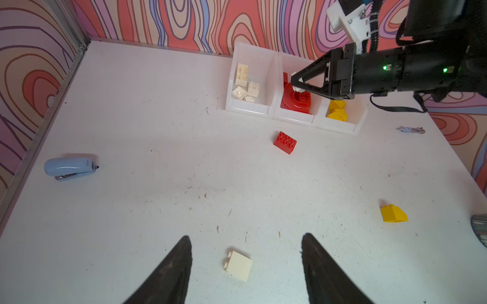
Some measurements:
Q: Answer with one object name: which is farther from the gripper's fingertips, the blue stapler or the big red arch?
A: The big red arch
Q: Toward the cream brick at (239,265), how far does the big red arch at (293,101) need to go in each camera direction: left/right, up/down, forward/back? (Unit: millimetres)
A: 139 mm left / 302 mm down / 163 mm back
